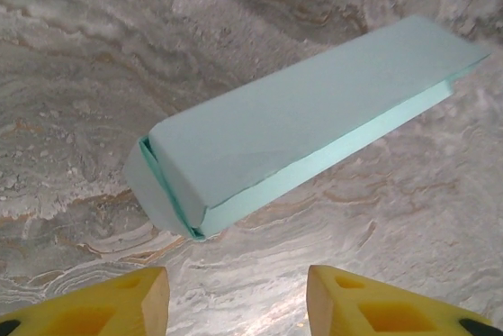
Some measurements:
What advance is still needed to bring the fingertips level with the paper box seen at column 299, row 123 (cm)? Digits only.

4.7

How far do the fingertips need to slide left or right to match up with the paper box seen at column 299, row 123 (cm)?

right by 2.2

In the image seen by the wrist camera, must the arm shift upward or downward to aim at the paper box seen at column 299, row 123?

up

